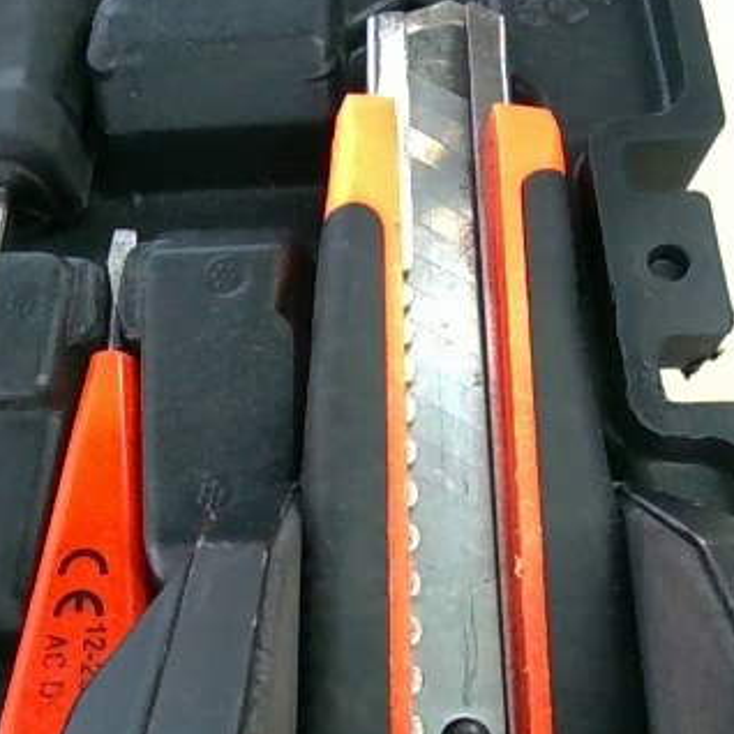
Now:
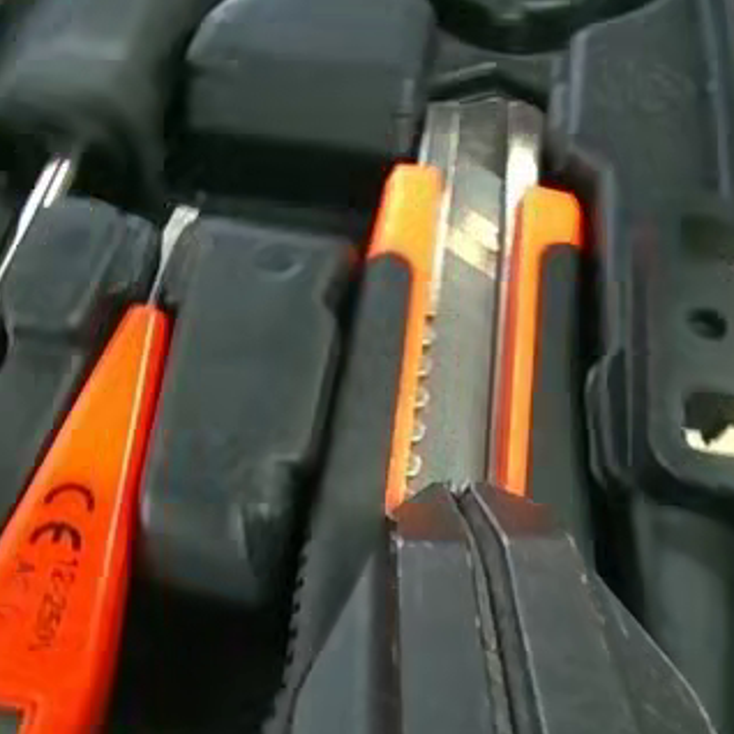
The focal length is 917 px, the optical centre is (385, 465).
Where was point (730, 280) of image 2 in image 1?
[685, 207]
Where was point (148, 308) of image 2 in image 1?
[112, 350]
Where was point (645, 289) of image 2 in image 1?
[598, 236]
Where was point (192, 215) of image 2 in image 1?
[132, 240]
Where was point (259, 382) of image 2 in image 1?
[234, 410]
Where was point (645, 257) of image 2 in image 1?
[593, 198]
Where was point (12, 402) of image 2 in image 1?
[4, 475]
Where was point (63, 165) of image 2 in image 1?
out of view
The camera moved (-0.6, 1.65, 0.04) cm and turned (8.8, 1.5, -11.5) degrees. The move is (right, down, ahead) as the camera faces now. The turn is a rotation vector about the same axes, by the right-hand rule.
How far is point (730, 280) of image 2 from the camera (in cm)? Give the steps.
In image 1: (685, 207)
Lens distortion: small
Without the rotation = (685, 207) rotated by (-8.8, -1.5, 11.5) degrees = (681, 414)
Parallax in y = 414 - 280 = 134 px
Pixels from centre = 414 - 465 = -51 px
Depth = (focal length × move down - pixels from centre × move ahead) / parallax = (917 × 1.65 - (-51) × 0.04) / 134 = (1513.05 - (-2.04)) / 134 = 1515.09 / 134 = 11.3 cm
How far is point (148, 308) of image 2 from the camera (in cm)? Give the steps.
In image 1: (112, 350)
Lens distortion: small
Without the rotation = (112, 350) rotated by (-8.8, -1.5, 11.5) degrees = (104, 436)
Parallax in y = 436 - 308 = 128 px
Pixels from centre = 436 - 465 = -29 px
Depth = (focal length × move down - pixels from centre × move ahead) / parallax = (917 × 1.65 - (-29) × 0.04) / 128 = (1513.05 - (-1.16)) / 128 = 1514.21 / 128 = 11.8 cm
